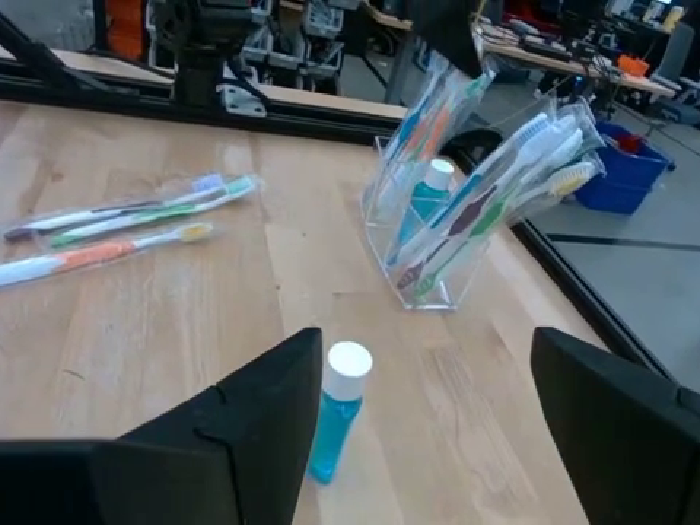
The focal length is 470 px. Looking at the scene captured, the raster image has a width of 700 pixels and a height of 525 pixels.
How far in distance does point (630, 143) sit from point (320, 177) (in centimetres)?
307.5

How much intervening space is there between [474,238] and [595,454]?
30.3 cm

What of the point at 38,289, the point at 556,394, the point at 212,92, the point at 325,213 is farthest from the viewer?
the point at 212,92

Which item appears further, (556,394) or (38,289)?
(38,289)

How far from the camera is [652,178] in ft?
9.185

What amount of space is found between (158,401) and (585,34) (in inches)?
133.72

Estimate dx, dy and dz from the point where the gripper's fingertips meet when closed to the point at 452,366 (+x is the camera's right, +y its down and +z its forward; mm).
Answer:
(64, 63, 258)

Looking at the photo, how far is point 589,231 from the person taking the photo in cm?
262.3

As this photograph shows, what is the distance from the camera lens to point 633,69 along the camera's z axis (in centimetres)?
256.8

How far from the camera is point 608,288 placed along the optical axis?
85.80 inches

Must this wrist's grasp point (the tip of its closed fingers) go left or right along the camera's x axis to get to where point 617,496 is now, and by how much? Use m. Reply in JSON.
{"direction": "right", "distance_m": 0.025}

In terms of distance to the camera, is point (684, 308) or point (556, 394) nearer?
point (556, 394)

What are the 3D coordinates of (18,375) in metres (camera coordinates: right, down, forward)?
(-0.192, 0.066, 0.285)

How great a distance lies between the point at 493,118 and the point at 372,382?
3539mm

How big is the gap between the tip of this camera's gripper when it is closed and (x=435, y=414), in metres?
0.239

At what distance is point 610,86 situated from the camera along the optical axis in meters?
2.507

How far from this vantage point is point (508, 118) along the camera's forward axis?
134.47 inches

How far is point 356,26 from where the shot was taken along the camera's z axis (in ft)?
7.095

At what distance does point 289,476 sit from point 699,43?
196.70 inches

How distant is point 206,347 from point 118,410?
6.7 cm

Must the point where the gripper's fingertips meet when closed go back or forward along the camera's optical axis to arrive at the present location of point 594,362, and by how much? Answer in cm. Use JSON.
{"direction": "back", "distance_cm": 2.7}

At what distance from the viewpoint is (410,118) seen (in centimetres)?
46.6

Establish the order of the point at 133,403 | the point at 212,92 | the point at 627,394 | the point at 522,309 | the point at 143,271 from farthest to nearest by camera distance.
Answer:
the point at 212,92, the point at 522,309, the point at 143,271, the point at 133,403, the point at 627,394

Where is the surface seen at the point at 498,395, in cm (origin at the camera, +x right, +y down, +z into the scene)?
(11.3, 10.2, 35.2)

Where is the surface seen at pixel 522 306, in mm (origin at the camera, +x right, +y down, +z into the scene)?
(169, 43, 448)

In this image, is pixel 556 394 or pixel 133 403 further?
pixel 133 403

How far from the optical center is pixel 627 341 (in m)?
0.414
